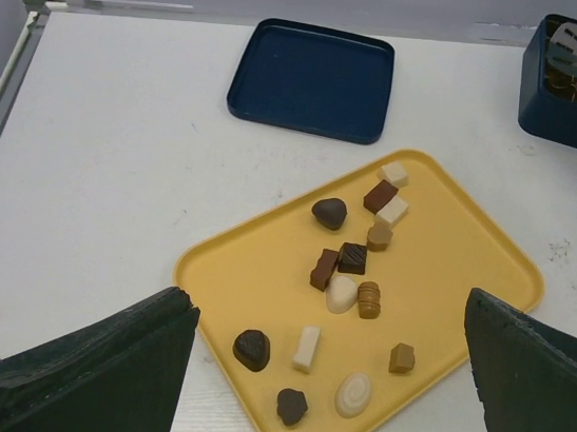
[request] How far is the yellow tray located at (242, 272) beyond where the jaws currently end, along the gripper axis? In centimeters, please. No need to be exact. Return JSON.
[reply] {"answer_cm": 16}
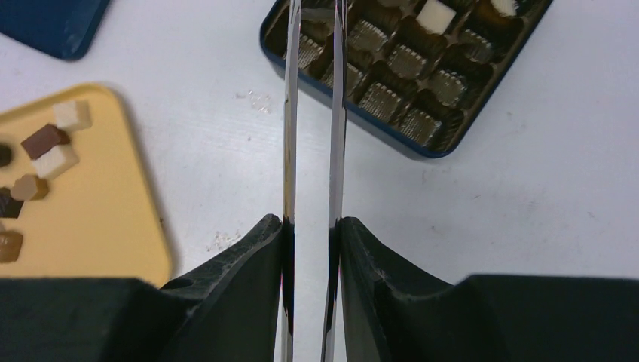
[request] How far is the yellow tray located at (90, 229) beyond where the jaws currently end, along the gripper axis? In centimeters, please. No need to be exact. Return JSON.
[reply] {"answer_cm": 9}
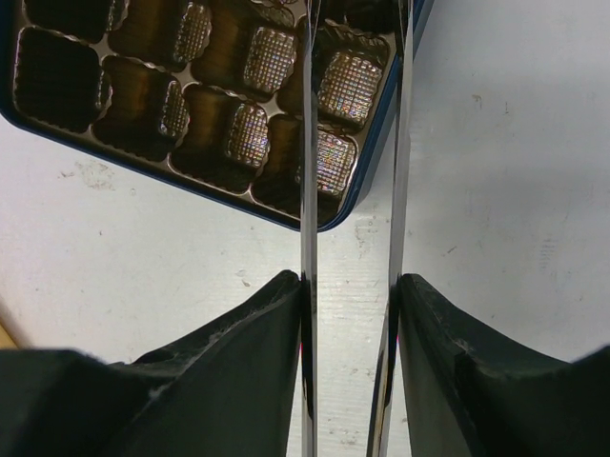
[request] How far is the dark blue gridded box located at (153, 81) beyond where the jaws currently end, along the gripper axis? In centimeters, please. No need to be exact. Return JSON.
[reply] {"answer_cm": 13}
